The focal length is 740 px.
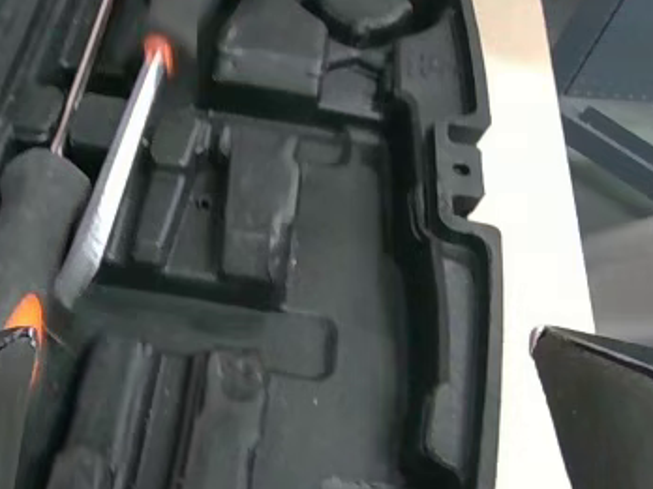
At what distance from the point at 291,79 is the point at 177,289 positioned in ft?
0.265

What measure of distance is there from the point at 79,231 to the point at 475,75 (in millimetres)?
131

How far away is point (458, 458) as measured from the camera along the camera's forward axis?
0.166 m

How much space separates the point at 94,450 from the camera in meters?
0.154

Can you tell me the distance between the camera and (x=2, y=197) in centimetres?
18.4

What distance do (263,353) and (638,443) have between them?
0.118 meters

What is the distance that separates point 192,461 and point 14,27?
14.3 cm

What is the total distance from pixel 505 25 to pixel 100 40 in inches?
6.31

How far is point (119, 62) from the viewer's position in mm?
228

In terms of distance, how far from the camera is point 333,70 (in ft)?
0.809

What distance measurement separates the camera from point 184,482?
15.1 centimetres

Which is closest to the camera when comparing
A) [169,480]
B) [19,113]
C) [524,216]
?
[169,480]

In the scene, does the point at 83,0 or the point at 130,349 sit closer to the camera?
the point at 130,349

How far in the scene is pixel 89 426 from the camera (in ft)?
0.517

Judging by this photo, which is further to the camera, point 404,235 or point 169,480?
point 404,235

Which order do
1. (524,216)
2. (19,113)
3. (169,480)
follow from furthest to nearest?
(524,216) > (19,113) > (169,480)

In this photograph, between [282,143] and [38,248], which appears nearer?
[38,248]

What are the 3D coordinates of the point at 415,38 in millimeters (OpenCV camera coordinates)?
(28, -67, 253)

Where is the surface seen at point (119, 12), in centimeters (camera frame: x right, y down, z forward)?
(-6.7, -7.6, 24.1)

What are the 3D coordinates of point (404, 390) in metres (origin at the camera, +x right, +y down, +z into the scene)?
(0.020, 0.038, 0.192)

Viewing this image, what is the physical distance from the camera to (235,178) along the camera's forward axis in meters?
0.203

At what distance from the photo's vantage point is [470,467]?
6.48 inches

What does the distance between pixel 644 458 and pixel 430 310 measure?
11.6 centimetres
